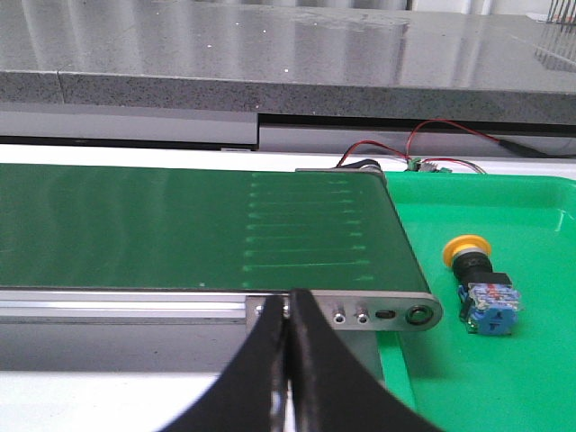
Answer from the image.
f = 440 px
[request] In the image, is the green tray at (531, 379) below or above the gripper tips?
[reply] below
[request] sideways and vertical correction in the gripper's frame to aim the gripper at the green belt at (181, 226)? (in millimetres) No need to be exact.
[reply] left by 77 and down by 52
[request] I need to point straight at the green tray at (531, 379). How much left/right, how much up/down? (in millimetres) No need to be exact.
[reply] right by 157 and down by 138
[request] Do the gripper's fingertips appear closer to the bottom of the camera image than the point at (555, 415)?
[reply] no
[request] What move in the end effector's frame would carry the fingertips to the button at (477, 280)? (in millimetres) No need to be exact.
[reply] right by 139, down by 98 and forward by 195
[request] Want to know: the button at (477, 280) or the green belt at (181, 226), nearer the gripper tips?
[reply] green belt
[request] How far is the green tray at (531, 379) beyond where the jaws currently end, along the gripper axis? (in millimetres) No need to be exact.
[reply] 137
